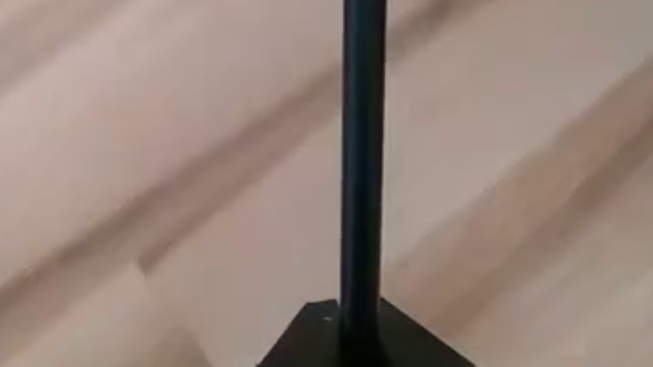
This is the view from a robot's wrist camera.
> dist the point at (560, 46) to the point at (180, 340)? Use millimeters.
139 millimetres
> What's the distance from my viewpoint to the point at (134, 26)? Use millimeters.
It's 179 millimetres away.
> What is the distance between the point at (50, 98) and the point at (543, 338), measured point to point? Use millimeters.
They're about 160 millimetres apart.
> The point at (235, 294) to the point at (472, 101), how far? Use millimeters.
It comes to 88 millimetres.
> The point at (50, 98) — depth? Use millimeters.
The point at (50, 98) sits about 176 millimetres away.
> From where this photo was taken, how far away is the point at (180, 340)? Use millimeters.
Roughly 166 millimetres.
